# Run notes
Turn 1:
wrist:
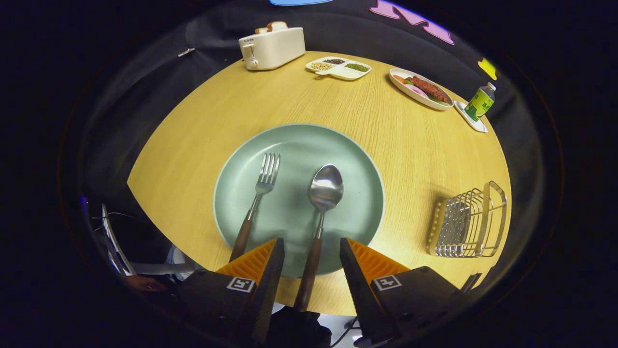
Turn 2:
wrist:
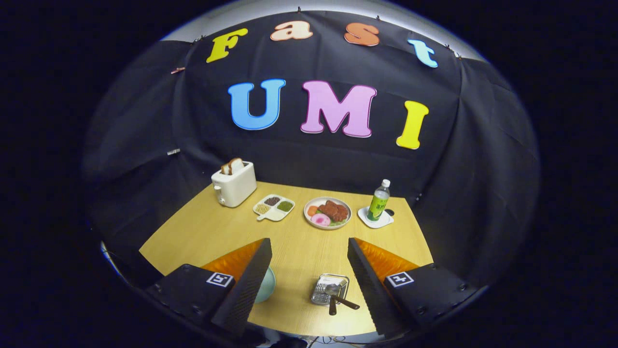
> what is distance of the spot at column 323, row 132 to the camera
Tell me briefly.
Approximately 76.7 cm.
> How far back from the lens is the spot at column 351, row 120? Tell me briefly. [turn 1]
I'd estimate 24.9 cm.
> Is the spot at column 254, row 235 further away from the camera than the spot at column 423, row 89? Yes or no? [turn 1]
No
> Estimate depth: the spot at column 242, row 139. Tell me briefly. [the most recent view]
Roughly 83.8 cm.
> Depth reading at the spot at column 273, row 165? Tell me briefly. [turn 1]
The depth is 20.8 cm.
